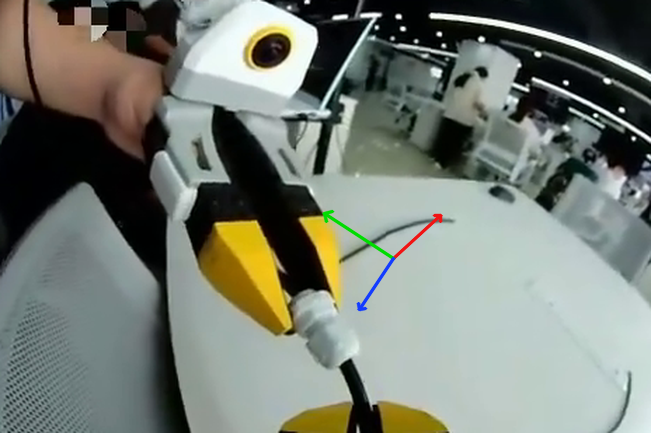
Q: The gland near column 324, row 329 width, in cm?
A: 1.8 cm
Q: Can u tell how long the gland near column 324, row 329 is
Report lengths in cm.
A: 3.2 cm
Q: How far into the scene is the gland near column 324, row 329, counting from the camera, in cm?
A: 11.2 cm
